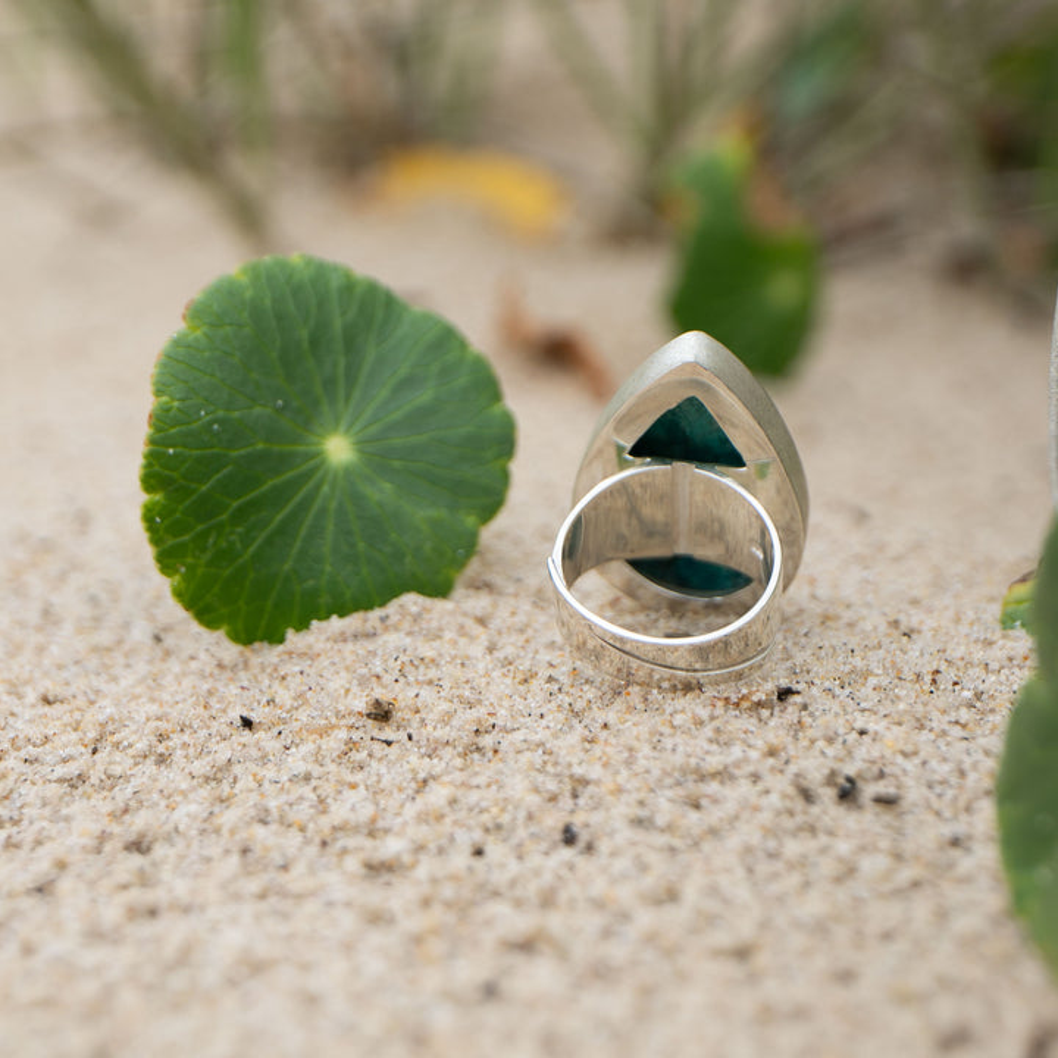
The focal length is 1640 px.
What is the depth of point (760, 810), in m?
0.13
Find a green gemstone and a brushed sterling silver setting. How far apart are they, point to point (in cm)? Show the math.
Green gemstone: pixel (688, 447), depth: about 15.0 cm
Brushed sterling silver setting: pixel (684, 519), depth: about 15.9 cm
Difference in the image plane: about 0.7 cm
Depth difference = 15.9 - 15.0 = 0.9 cm
Distance = sqrt(difference in the image plane^2 + depth difference^2) = sqrt(0.7^2 + 0.9^2) = 1.1 cm
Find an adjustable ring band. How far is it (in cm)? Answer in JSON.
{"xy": [667, 537], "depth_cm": 16.0}
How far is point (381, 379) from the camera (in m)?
0.16
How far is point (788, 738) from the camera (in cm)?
13.8
